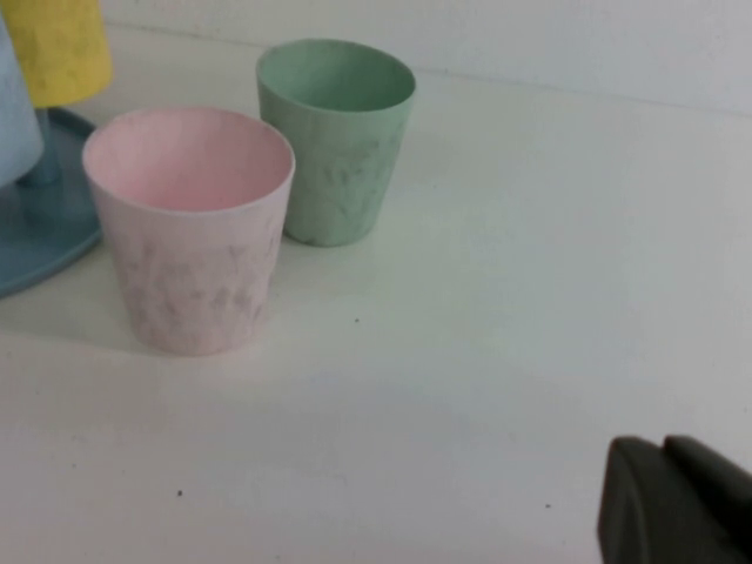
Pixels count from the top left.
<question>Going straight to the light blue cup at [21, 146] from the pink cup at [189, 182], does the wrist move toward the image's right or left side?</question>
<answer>left</answer>
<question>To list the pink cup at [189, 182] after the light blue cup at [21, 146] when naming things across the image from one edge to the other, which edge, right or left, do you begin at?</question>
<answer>left</answer>
